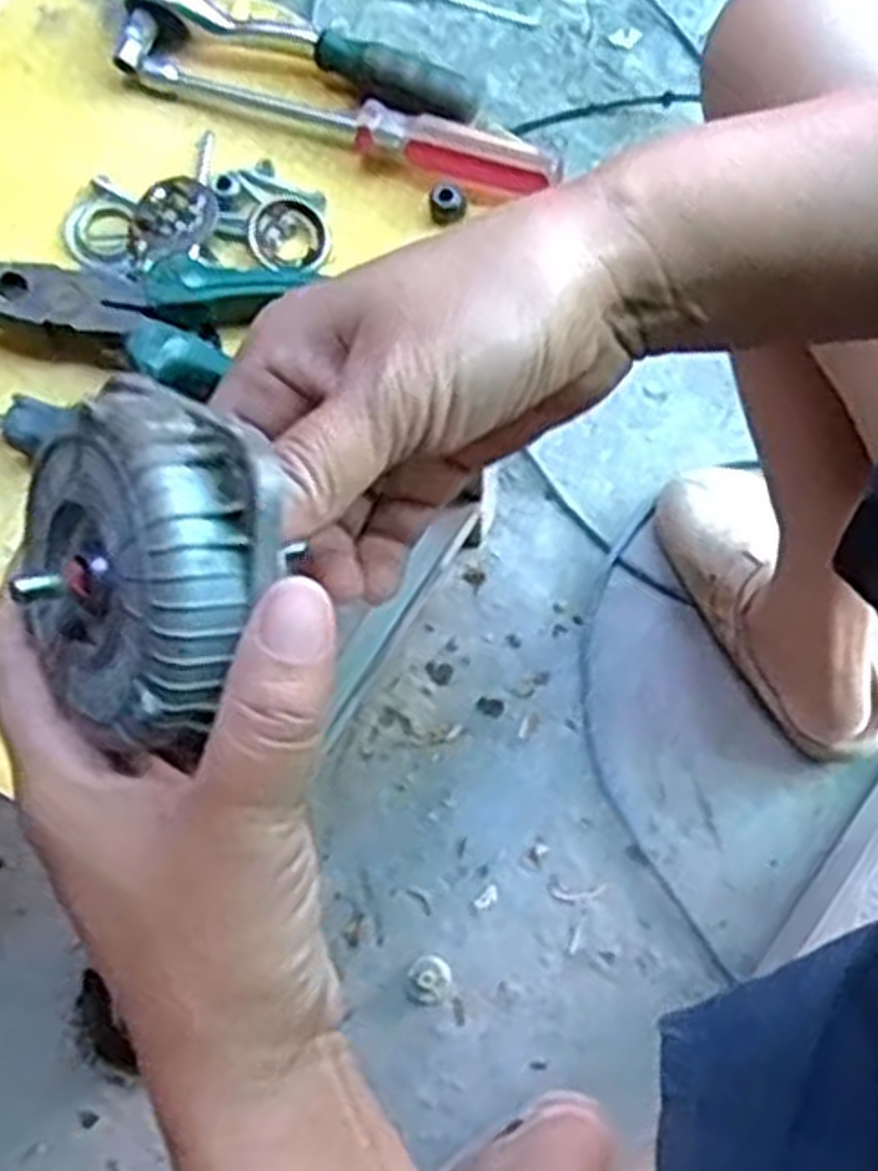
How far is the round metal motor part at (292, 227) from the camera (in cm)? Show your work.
Edge pixels: (245, 236), (329, 236)
Physical size across the view ≈ 3.4 cm
Apparent size = 329 - 245 = 84 px
Focal length ≈ 1190 px
Distance = focal length × physical size / apparent size = 1190 × 3.4 / 84 = 48.2 cm
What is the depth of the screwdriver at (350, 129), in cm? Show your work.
Edge pixels: (142, 61), (556, 184)
Physical size across the view ≈ 17.9 cm
Apparent size = √((556 - 142)² + (184 - 61)²) = 432 px
Distance = focal length × physical size / apparent size = 1190 × 17.9 / 432 = 49.3 cm
